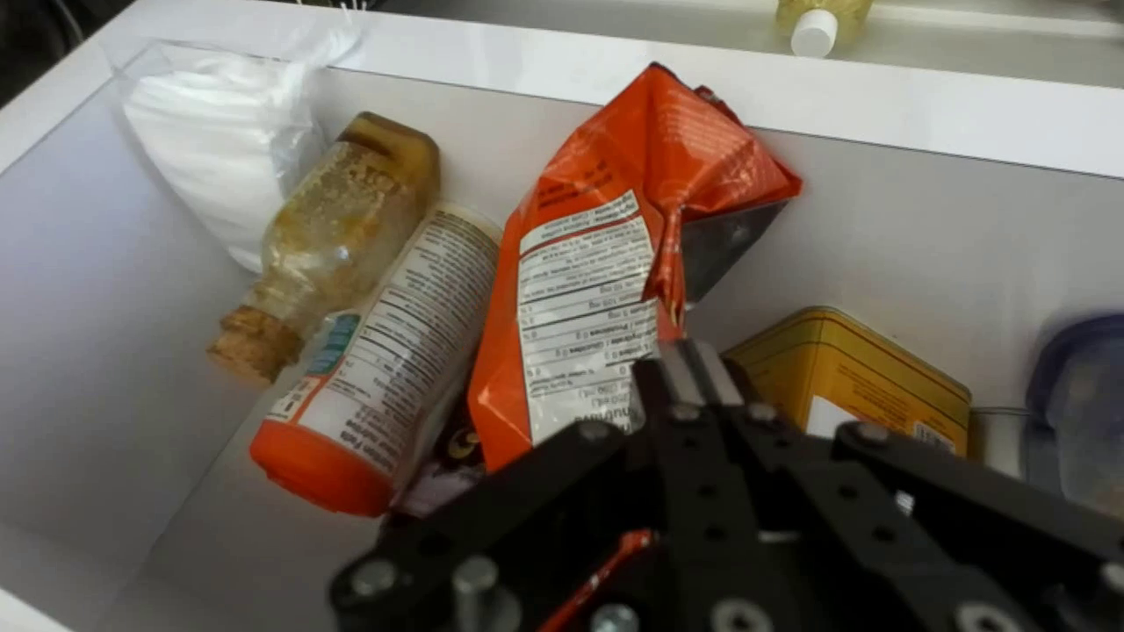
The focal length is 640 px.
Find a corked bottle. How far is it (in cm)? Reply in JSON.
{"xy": [345, 222], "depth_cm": 25.7}
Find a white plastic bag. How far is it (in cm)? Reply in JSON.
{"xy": [212, 102], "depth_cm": 27.3}
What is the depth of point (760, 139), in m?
0.216
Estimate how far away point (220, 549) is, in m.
0.369
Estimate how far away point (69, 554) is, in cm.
32.4
